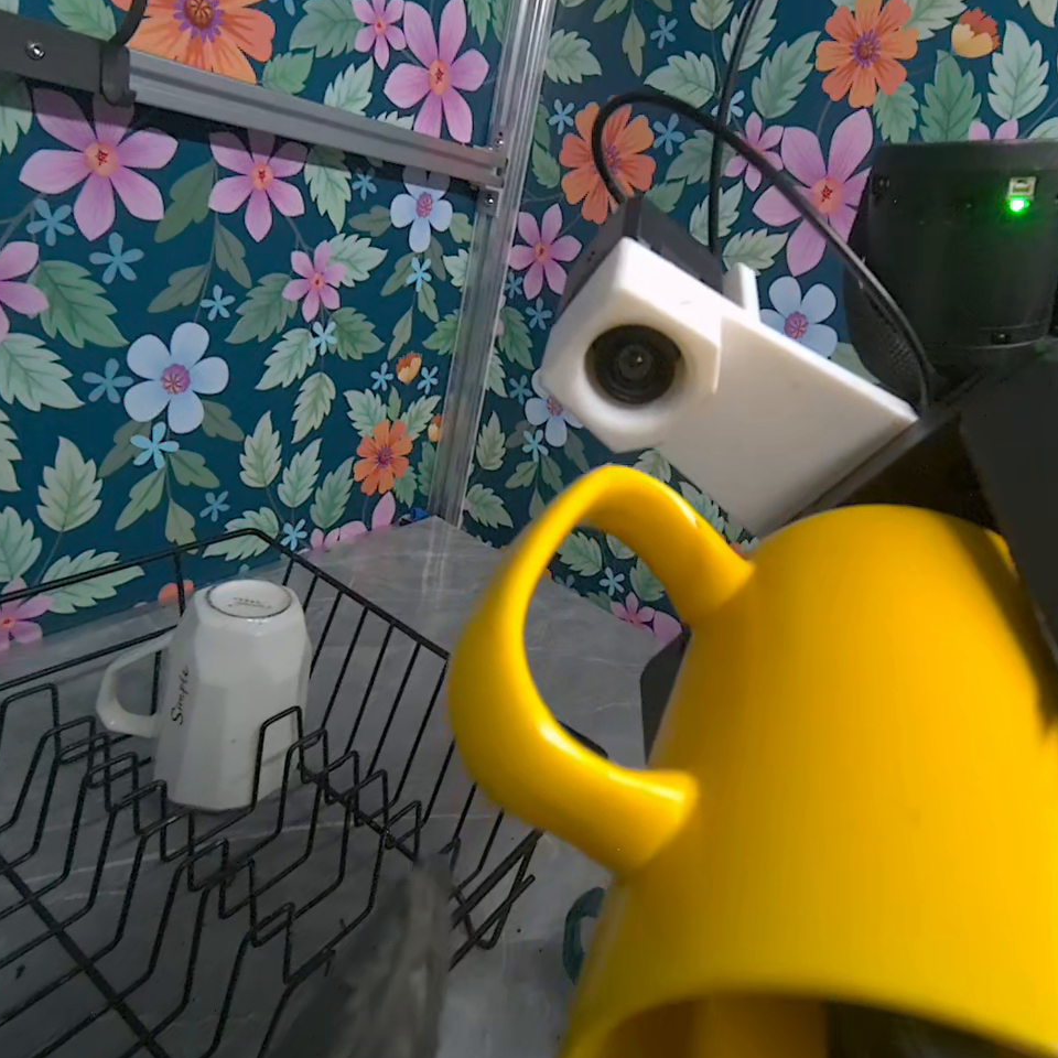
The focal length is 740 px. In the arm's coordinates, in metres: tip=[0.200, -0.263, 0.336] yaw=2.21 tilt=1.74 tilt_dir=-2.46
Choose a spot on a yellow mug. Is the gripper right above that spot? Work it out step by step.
Yellow mug: at (865, 839)
Where the gripper would land: (628, 909)
Offset right in the picture ≈ 0.022 m
Offset up in the picture ≈ -0.008 m, after correcting for the viewing angle (in raw pixels, the point is above the landing spot)
Picture right, in the arm's axes = (cos(yaw), sin(yaw)) = (cos(2.21), sin(2.21)) = (-0.597, 0.803)
Picture up, in the arm's axes = (-sin(yaw), cos(yaw)) = (-0.803, -0.597)
Move = offset right * picture right + offset up * picture up = 0.022 * (-0.597, 0.803) + (-0.008) * (-0.803, -0.597) = (-0.007, 0.022) m
New position = tip + move = (0.200, -0.263) + (-0.007, 0.022) = (0.193, -0.241) m
Length of the move = sqrt((-0.007)^2 + 0.022^2) = 0.023 m
Lined up (within 0.02 m)? 0.023 >= 0.02, so no
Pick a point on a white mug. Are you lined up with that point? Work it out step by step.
White mug: at (240, 641)
Where the gripper would land: (628, 909)
Offset right in the picture ≈ -0.181 m
Offset up in the picture ≈ 0.304 m
Picture right, in the arm's axes = (cos(yaw), sin(yaw)) = (cos(2.21), sin(2.21)) = (-0.597, 0.803)
Picture up, in the arm's axes = (-sin(yaw), cos(yaw)) = (-0.803, -0.597)
Move = offset right * picture right + offset up * picture up = -0.181 * (-0.597, 0.803) + 0.304 * (-0.803, -0.597) = (-0.136, -0.327) m
New position = tip + move = (0.200, -0.263) + (-0.136, -0.327) = (0.064, -0.590) m
Length of the move = sqrt((-0.136)^2 + (-0.327)^2) = 0.354 m
Lined up (within 0.02 m)? 0.354 >= 0.02, so no
